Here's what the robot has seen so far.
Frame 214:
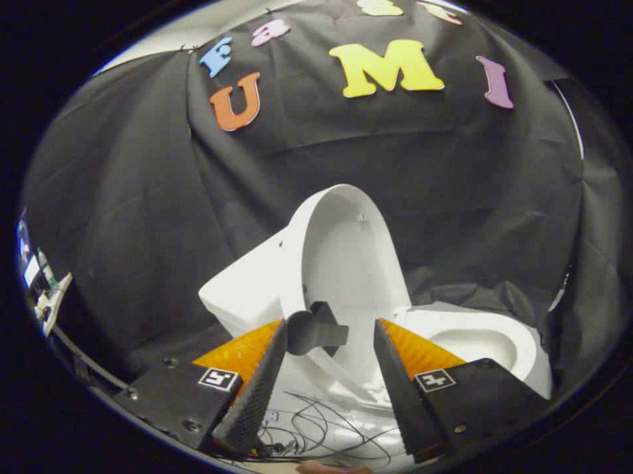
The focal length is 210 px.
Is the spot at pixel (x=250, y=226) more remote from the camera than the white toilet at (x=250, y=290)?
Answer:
Yes
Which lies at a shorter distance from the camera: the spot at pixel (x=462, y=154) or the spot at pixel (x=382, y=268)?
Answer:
The spot at pixel (x=382, y=268) is in front.
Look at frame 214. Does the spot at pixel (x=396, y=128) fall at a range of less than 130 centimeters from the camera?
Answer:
Yes
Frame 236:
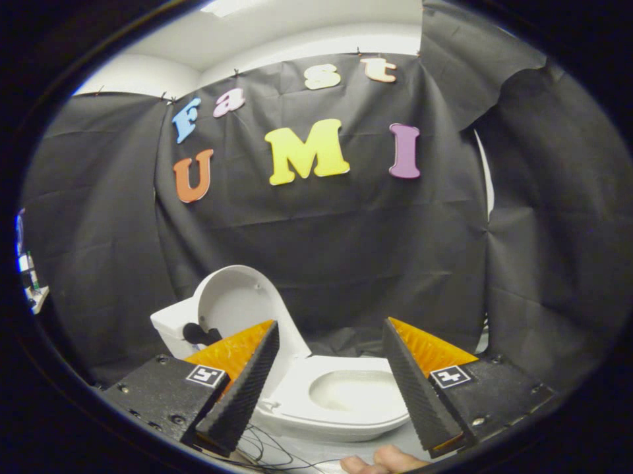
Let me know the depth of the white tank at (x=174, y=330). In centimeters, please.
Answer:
Maybe 29.5 centimeters.
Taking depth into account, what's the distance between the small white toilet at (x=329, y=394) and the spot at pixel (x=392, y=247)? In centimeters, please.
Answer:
Close to 80.9 centimeters.
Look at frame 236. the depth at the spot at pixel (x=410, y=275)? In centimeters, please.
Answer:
Close to 101.0 centimeters.
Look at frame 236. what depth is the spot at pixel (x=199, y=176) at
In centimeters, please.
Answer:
103.2 centimeters or so.
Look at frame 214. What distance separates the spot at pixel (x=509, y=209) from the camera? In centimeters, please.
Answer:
The depth is 65.7 centimeters.
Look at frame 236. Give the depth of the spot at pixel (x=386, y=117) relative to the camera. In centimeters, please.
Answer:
83.5 centimeters, roughly.
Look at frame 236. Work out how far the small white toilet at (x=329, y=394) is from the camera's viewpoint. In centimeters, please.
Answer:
I'd estimate 43.1 centimeters.
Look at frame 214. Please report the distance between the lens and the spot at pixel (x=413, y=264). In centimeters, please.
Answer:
It's about 102.9 centimeters away.
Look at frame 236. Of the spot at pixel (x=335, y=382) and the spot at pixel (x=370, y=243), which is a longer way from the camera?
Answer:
It would be the spot at pixel (x=370, y=243).
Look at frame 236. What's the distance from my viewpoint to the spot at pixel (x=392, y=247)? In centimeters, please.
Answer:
It's roughly 100.3 centimeters from the lens.
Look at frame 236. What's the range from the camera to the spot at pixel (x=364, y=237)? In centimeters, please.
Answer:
I'd estimate 101.2 centimeters.
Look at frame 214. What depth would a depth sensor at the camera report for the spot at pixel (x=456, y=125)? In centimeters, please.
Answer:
About 56.6 centimeters.
